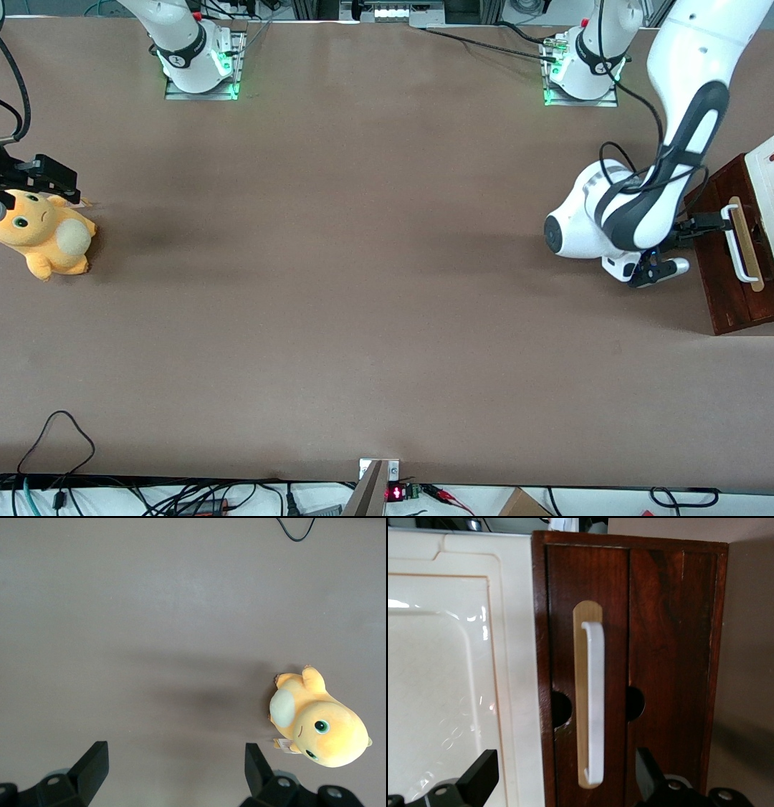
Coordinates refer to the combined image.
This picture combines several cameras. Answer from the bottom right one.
Report the depth value at the white bar handle near (593, 705).
Options: 0.05 metres | 0.43 metres | 0.11 metres | 0.21 metres
0.21 metres
farther from camera: point (661, 527) or point (521, 748)?
Options: point (661, 527) | point (521, 748)
point (661, 527)
Now find how far point (521, 748) is from the white bar handle near (593, 705).
Options: 0.09 metres | 0.06 metres
0.09 metres
How far is point (564, 577) away from point (661, 527)?
Options: 0.07 metres | 0.13 metres | 0.39 metres | 0.23 metres
0.23 metres
How far is it from point (613, 645) over to point (438, 727)?
Options: 0.06 metres | 0.11 metres | 0.03 metres | 0.19 metres
0.19 metres
Camera-to-point (704, 712) range?
Options: 0.09 metres | 0.46 metres | 0.27 metres | 0.16 metres
0.27 metres
Check which of point (649, 747) and point (564, 577) is farther from the camera.
Options: point (649, 747) | point (564, 577)
point (649, 747)
